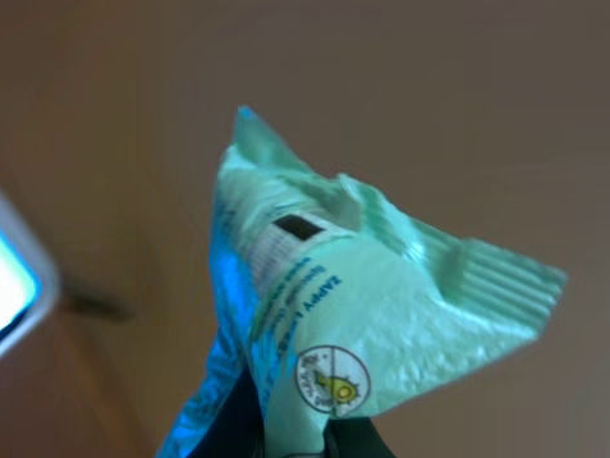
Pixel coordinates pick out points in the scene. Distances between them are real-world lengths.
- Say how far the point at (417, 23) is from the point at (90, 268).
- 29.5 centimeters
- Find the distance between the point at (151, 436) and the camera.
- 43.5 centimeters
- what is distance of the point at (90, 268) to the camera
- 33.2 centimeters
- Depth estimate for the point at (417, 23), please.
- 21.7 centimeters
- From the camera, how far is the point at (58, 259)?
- 33.3 centimeters
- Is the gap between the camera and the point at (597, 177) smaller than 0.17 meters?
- no
